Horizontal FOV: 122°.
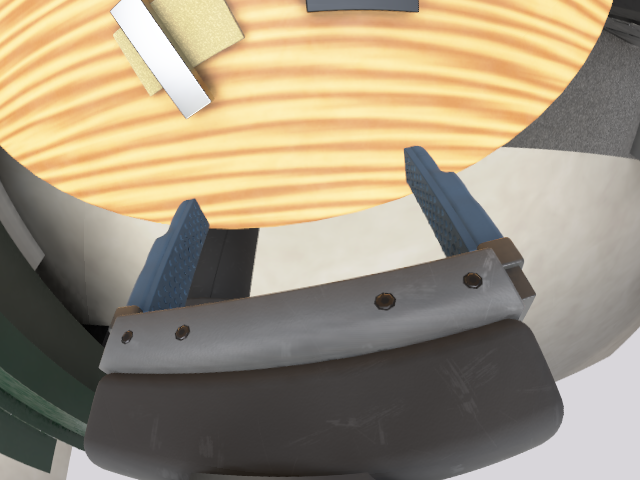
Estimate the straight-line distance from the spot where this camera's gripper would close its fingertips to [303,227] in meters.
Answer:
1.307

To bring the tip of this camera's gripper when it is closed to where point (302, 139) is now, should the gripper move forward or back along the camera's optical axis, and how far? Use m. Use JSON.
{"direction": "forward", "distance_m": 0.249}

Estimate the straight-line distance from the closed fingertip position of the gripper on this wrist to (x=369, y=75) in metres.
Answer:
0.277

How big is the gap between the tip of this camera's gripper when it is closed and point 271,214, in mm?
339

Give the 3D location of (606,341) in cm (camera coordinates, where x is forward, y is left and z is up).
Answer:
(355.0, -535.5, -189.7)

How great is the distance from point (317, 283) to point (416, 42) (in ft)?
4.976

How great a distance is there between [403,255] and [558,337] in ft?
9.884

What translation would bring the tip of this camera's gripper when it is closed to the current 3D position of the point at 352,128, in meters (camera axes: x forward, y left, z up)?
(0.242, -0.056, 0.127)

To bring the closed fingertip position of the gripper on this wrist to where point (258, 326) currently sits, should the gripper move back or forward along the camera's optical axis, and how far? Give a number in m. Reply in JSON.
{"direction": "back", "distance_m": 0.086}

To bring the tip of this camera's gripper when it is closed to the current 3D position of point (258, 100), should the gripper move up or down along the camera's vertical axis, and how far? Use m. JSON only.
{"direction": "up", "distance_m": 0.156}

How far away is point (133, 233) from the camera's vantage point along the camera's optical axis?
1.414 m

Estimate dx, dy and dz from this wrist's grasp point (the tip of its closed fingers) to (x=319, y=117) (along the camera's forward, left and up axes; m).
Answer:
(0.229, -0.010, 0.138)

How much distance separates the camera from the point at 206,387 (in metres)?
0.055

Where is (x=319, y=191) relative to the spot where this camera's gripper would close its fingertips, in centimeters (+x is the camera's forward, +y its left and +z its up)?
(30.8, -1.0, 4.8)

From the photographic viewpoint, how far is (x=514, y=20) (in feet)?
0.907

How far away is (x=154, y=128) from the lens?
1.206 ft

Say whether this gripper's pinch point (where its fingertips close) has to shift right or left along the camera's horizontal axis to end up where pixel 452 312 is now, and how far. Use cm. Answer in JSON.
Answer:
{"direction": "right", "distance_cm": 3.8}

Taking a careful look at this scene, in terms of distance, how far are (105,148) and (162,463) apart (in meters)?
0.490

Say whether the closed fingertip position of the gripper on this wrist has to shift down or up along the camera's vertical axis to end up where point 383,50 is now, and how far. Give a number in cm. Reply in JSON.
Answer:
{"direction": "up", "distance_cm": 21.2}

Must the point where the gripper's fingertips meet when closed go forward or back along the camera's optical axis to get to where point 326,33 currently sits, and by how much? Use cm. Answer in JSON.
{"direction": "forward", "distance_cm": 15.4}
